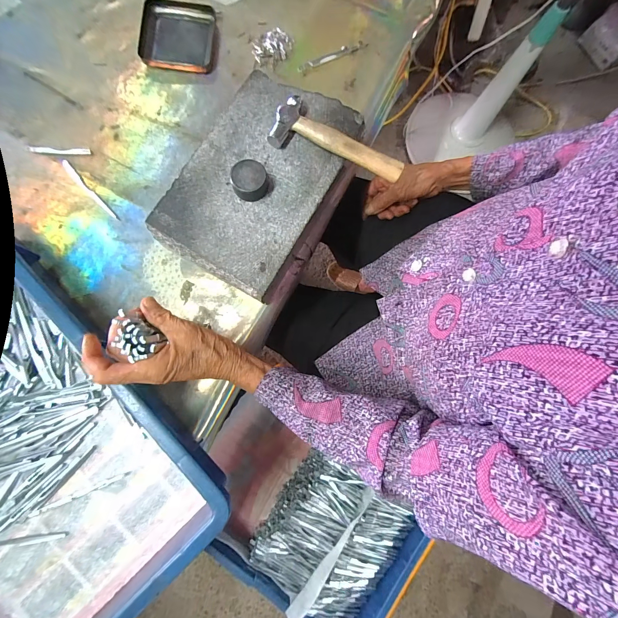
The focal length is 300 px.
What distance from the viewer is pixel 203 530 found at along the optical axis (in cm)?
25.7

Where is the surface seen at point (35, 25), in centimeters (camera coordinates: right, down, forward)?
(-41.3, -42.7, 44.6)

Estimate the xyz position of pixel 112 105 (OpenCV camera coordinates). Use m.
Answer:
(-0.275, -0.285, 0.414)

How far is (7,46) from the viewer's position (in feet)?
1.420

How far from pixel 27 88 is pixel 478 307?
25.44 inches

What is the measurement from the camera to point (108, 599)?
0.310m

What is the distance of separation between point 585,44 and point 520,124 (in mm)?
443

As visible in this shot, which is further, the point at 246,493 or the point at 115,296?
the point at 246,493

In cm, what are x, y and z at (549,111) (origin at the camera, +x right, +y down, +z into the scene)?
(88.8, -72.9, 109.4)

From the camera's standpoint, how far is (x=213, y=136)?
0.342 meters

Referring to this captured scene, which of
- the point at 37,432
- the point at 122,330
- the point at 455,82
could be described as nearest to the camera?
the point at 122,330

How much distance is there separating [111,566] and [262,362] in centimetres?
27.1

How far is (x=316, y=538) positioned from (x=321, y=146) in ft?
2.057

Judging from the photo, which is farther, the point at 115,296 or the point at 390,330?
the point at 115,296

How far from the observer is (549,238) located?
0.192 metres

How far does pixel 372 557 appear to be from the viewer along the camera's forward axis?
539 millimetres

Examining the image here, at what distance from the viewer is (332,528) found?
0.534 metres

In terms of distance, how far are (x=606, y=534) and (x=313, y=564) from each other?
55.9 centimetres

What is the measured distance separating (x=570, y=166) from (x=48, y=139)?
59.6 cm

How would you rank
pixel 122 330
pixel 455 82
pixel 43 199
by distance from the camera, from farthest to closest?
1. pixel 455 82
2. pixel 43 199
3. pixel 122 330

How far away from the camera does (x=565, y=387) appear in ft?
0.512

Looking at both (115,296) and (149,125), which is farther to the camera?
(149,125)

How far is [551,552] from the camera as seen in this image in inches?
5.89
